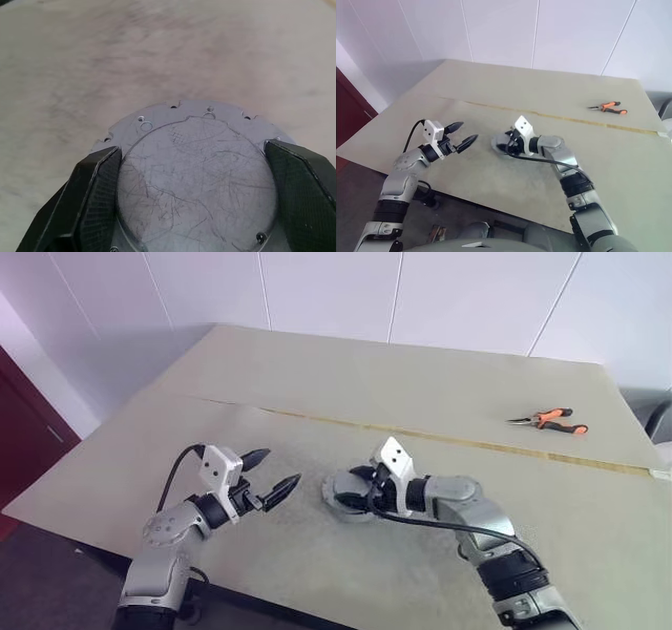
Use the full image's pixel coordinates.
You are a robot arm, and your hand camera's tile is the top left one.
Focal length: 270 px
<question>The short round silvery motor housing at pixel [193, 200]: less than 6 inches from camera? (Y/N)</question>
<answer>Y.</answer>
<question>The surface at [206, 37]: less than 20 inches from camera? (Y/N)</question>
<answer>Y.</answer>
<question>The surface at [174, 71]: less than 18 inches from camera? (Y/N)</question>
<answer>Y.</answer>
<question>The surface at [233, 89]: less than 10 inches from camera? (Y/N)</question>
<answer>Y.</answer>
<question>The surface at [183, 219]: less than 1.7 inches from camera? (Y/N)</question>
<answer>N.</answer>
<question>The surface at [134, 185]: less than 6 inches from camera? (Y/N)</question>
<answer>Y.</answer>
